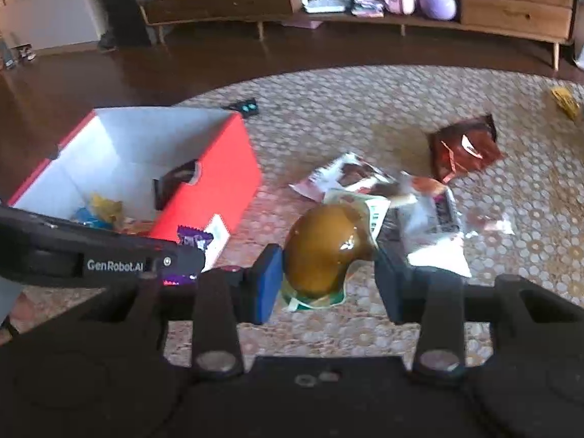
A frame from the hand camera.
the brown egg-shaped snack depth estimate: 0.135 m
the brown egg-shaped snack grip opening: 0.037 m
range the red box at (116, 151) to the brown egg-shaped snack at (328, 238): 0.545 m
